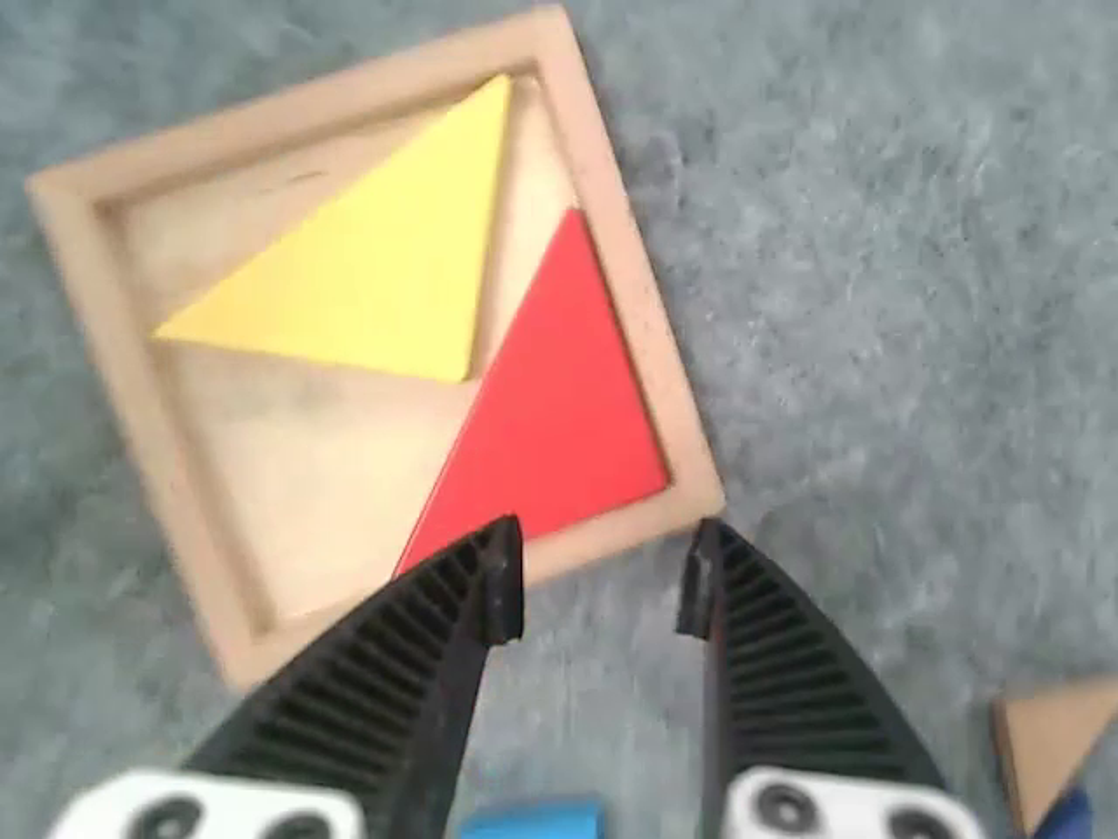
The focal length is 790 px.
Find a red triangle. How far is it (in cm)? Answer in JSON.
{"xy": [551, 411], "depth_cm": 18.7}
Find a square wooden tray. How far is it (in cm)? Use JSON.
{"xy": [621, 193], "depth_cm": 18.6}
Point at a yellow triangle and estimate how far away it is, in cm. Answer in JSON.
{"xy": [357, 254], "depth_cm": 17.8}
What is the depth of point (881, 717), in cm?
8.8
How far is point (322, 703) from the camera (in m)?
0.088
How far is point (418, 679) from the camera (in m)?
0.092
